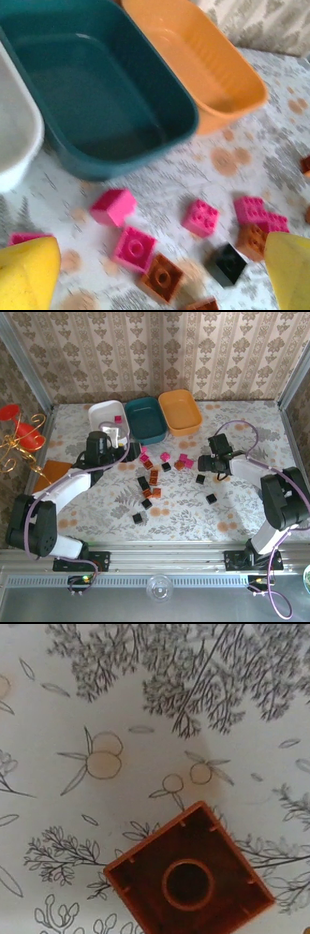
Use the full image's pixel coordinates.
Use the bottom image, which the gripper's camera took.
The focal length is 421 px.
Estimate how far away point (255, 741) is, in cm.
12.9
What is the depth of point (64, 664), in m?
0.136
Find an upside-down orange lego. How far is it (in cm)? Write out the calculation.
Position in the image: (188, 882)
Edges: (137, 920), (239, 850)
Size in pixels = √((239 − 137)² + (920 − 850)²) = 124 px
Real size ≈ 3.1 cm
Distance from the camera = focal length × real size ÷ size in pixels = 421 × 3.1 ÷ 124 = 10.5 cm
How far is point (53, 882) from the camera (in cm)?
13.2
